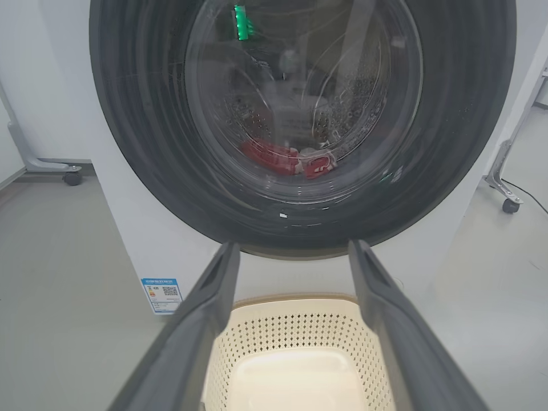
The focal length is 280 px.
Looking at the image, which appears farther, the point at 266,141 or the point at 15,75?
the point at 15,75

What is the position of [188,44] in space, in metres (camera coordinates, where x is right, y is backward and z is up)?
(-0.090, -0.301, 0.169)

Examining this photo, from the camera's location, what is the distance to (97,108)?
1.027ft

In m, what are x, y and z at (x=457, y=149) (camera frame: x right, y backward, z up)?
(0.227, -0.332, 0.070)

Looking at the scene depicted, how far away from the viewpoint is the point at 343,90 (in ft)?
1.25

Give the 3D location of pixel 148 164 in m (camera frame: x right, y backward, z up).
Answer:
(-0.150, -0.343, 0.049)

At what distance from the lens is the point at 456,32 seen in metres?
0.28

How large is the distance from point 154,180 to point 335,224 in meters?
0.24

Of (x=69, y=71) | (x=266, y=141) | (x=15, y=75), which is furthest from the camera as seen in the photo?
(x=15, y=75)

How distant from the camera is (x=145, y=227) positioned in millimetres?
409

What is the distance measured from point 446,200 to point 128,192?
17.02 inches

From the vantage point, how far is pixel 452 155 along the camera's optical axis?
33.5 centimetres

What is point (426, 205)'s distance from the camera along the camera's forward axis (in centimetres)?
36.1

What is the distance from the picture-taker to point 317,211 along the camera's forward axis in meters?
0.38

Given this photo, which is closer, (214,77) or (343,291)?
(214,77)

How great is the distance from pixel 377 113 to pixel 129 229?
0.39 metres

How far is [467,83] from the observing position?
11.75 inches

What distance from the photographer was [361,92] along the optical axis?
1.252 feet

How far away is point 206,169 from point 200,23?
0.16 meters

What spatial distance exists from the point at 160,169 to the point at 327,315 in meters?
0.33

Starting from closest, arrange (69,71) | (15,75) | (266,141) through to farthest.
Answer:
(69,71), (266,141), (15,75)

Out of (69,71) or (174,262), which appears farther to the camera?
(174,262)

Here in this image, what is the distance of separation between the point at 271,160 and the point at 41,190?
878mm
